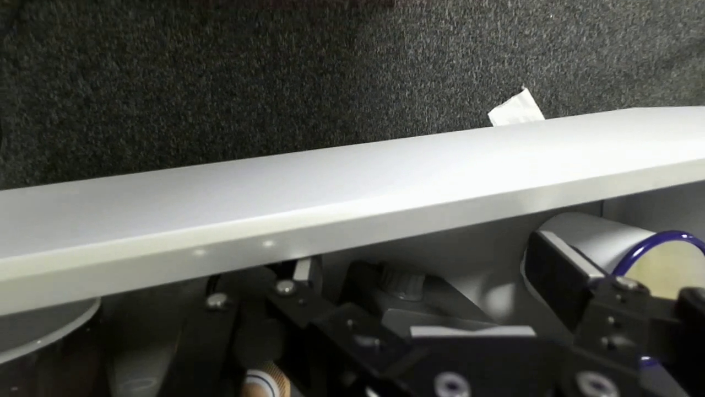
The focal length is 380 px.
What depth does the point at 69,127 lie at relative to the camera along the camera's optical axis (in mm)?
799

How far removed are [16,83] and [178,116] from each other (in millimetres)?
304

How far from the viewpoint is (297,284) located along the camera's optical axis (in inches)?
4.63

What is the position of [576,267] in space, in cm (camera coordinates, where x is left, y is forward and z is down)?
(-7.6, 12.5, 2.3)

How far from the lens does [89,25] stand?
2.530ft

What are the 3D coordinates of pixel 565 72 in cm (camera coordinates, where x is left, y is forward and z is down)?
(-63.3, 109.4, -36.4)

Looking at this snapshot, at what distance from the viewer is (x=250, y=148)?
90.2cm

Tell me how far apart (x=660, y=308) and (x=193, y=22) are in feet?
3.02

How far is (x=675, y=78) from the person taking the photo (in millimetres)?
1199

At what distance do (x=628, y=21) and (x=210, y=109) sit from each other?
1.21 metres

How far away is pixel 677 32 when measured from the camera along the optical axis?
1163 millimetres

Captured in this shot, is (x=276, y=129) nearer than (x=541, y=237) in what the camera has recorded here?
No

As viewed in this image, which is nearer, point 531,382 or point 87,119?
point 531,382

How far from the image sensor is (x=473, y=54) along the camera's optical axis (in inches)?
39.62

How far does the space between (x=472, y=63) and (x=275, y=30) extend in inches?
20.57

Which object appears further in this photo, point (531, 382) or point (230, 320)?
point (230, 320)

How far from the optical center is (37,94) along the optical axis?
0.77 metres
